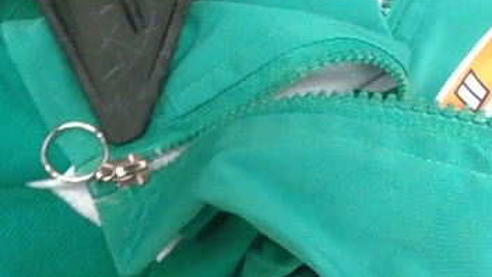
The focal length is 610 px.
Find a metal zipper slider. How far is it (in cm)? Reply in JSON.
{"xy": [123, 172], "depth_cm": 19.7}
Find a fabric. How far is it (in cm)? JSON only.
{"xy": [449, 193], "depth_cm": 16.7}
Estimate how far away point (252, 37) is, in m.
0.183
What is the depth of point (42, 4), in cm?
16.7
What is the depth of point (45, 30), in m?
0.187
